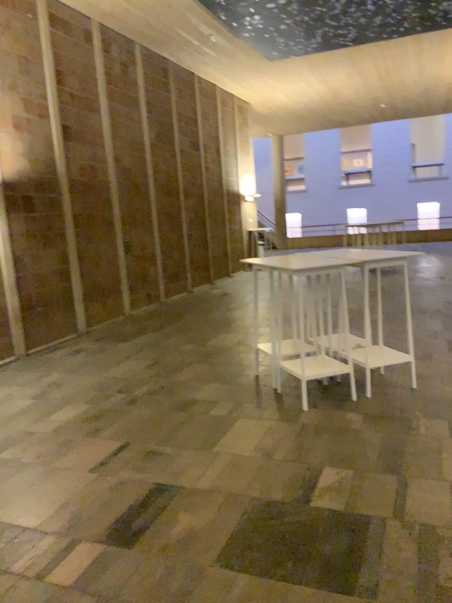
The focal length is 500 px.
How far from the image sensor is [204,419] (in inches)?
159

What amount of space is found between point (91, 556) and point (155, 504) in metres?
0.49

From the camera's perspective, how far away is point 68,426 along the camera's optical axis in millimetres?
4074

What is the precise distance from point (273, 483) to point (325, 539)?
59 centimetres

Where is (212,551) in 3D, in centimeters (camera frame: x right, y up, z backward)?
(-6, -124, -242)

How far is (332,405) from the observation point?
4141mm

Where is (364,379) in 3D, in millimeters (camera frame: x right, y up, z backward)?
(1277, -770, -4562)

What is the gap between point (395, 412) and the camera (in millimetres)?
3902

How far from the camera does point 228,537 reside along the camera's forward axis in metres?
2.52

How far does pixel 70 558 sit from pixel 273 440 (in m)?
1.58

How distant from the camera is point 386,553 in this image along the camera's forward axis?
7.62ft

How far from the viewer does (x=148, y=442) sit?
3.67 m

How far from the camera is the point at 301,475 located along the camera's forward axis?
3051 millimetres

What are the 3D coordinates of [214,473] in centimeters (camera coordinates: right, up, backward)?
(-7, -113, -316)

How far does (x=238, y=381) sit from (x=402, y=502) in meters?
2.29

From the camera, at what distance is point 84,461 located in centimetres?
344
